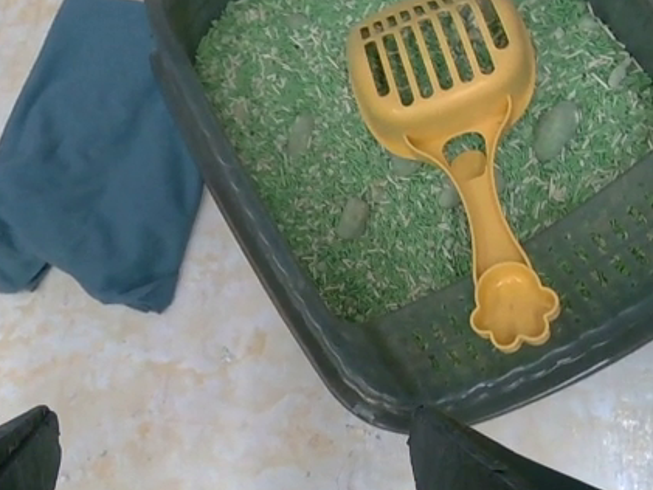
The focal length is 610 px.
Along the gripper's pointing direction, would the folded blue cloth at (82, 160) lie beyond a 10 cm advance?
yes
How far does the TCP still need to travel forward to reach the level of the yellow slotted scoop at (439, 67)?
Around 27.1 cm to go.
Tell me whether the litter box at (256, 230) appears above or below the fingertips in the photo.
The litter box at (256, 230) appears above the fingertips in the photo.
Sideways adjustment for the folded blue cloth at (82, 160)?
Something like 12.8 cm left.
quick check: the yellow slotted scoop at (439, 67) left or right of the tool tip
It's right for the yellow slotted scoop at (439, 67).
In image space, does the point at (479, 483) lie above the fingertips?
No.
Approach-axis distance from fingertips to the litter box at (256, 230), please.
Around 19.0 cm to go.
